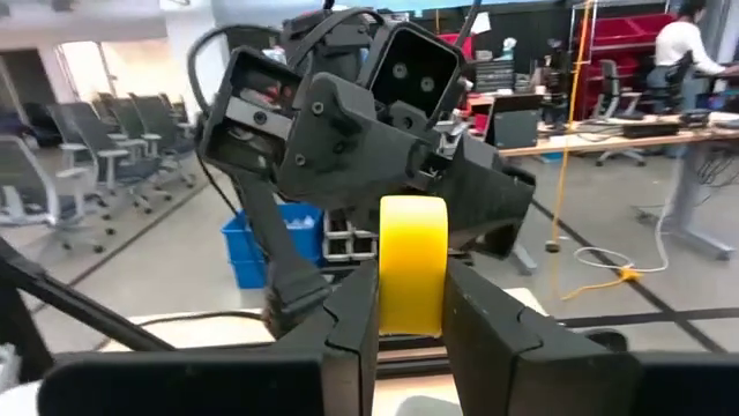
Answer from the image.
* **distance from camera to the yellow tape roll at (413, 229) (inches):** 4
